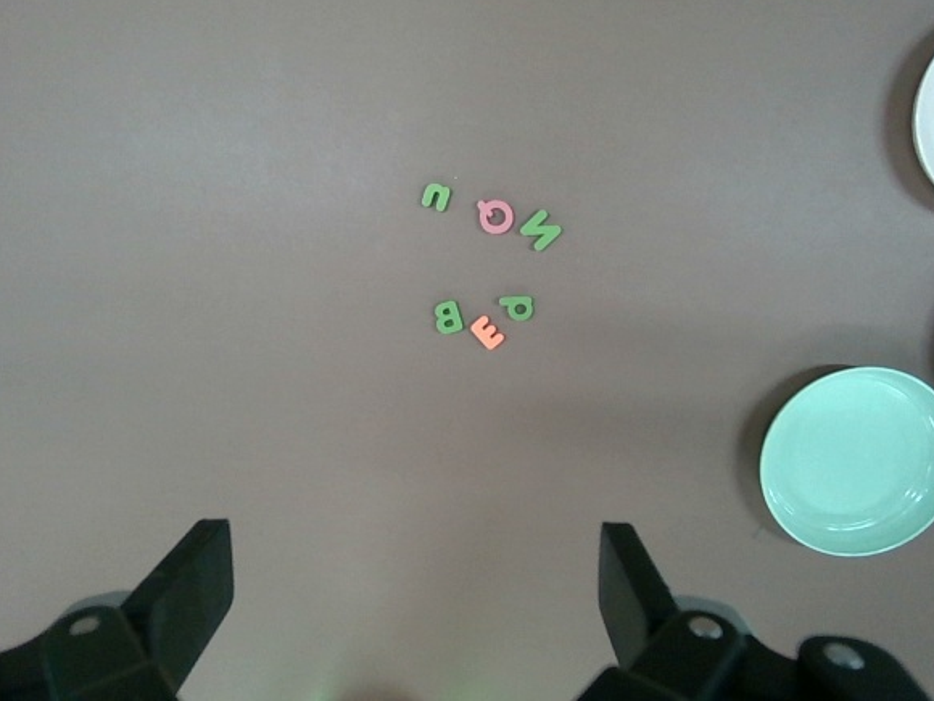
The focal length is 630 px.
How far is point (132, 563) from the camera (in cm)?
68.4
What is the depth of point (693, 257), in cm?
62.0
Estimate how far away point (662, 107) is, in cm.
60.0
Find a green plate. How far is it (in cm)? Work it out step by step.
Pixel: (862, 450)
Edges: (860, 368), (860, 555)
Size in the image = 555 − 368 = 187 px
Real size ≈ 19.5 cm
Distance from the camera = focal length × real size / size in the image = 630 × 19.5 / 187 = 65.7 cm
